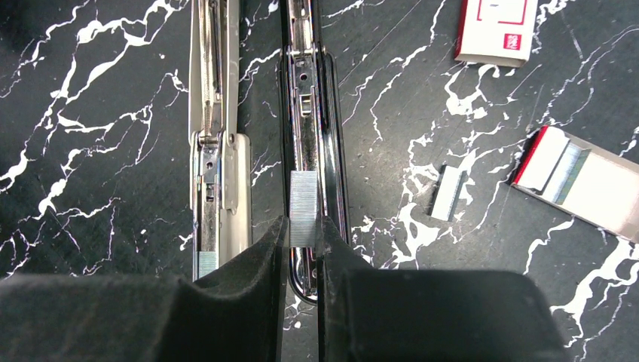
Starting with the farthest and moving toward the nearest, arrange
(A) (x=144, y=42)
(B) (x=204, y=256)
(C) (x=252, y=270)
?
(A) (x=144, y=42) → (B) (x=204, y=256) → (C) (x=252, y=270)

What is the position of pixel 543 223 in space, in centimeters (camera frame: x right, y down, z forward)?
(13.4, 2.4, 19.4)

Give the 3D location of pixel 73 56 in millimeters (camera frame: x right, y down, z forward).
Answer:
(-173, -90, 227)

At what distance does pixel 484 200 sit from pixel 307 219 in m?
0.115

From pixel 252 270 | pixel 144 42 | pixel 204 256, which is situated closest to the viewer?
pixel 252 270

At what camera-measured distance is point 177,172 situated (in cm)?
21.8

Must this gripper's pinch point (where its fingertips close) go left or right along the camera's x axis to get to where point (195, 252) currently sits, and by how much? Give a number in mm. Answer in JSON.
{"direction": "left", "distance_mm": 64}

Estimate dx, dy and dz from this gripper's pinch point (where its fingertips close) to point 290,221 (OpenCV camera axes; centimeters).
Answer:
(-0.6, -0.1, 0.2)

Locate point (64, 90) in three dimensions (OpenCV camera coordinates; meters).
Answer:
(-0.180, -0.066, 0.227)

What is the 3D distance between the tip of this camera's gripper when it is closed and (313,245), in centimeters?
1.2

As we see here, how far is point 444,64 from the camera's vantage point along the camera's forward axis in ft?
0.661

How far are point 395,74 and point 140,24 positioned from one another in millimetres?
176

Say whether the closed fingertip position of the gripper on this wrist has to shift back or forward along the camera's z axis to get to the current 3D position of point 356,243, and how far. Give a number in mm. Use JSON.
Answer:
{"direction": "forward", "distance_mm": 56}

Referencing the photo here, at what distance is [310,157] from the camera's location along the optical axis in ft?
0.592

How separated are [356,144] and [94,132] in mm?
180

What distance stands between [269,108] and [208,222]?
0.081 meters

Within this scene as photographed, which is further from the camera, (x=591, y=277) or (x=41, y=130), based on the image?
(x=41, y=130)

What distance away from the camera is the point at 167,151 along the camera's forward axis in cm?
21.8

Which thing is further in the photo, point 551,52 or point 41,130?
point 41,130

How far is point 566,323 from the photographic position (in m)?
0.192

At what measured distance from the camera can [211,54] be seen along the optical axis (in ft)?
0.634

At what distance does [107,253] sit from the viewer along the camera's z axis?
0.222 meters

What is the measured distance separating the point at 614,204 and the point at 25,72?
39.0 cm

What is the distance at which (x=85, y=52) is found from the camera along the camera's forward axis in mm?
226

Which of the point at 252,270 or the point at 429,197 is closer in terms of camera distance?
the point at 252,270

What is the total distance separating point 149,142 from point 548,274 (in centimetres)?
26.6

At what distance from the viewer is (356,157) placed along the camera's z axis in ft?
0.676
